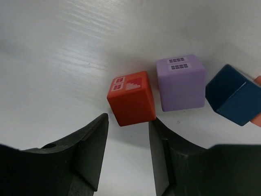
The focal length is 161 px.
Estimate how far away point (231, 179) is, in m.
0.029
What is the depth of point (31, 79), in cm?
14.1
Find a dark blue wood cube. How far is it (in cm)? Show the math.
Position in the image: (232, 96)
Edges: (221, 115), (248, 78)
Apparent span = sqrt((248 - 221)^2 + (115 - 78)^2) = 46 px
Actual span ≈ 3.0 cm
Distance = focal length * actual span / apparent span = 161 * 3.0 / 46 = 10.5 cm
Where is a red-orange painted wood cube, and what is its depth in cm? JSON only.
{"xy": [130, 100], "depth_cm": 11.0}
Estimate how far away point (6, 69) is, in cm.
13.7
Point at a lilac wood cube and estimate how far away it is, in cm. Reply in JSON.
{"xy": [180, 83], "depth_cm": 10.5}
